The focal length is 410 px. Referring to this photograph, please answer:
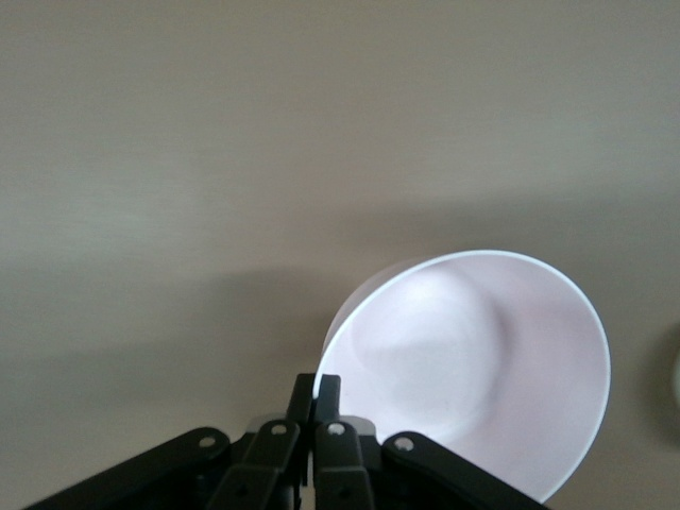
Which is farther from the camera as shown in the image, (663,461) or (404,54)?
(663,461)

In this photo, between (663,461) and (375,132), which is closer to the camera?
(375,132)

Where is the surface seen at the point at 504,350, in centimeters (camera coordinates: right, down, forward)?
(7.5, 4.2, 19.1)

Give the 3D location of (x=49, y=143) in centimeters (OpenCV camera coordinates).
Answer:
(-19.9, -7.8, 27.6)

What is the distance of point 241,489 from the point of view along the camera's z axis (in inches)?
3.50

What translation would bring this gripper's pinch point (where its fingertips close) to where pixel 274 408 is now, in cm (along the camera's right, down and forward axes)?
(-4.1, 4.9, 14.3)

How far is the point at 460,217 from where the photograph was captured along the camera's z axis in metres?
0.309

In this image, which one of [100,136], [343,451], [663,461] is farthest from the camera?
[663,461]

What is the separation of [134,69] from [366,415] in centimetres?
26.7

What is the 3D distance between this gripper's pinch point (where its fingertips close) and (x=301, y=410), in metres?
0.033

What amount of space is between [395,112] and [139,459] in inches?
10.44

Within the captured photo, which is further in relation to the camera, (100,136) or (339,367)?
(100,136)

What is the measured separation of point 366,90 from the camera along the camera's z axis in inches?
11.58

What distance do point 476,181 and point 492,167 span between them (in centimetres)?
1.6

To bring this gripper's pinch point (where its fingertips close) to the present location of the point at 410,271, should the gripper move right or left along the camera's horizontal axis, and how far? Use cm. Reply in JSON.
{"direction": "right", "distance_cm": 3.5}

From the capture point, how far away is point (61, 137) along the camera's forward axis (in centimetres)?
27.6

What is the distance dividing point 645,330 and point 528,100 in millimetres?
209

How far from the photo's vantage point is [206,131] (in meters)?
0.285

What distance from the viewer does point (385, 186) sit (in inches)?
11.87

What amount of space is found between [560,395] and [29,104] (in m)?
0.355

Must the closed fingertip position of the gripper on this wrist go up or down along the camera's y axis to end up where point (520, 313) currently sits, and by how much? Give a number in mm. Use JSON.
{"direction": "up", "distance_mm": 38}

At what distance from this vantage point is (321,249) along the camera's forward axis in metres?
0.301

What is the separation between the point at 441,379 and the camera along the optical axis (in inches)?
7.76

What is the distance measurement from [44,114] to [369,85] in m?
0.222

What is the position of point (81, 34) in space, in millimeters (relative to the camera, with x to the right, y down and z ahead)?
(-175, -150, 272)

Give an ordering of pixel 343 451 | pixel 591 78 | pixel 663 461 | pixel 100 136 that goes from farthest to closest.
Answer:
pixel 663 461 → pixel 591 78 → pixel 100 136 → pixel 343 451

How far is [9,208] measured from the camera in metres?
0.277
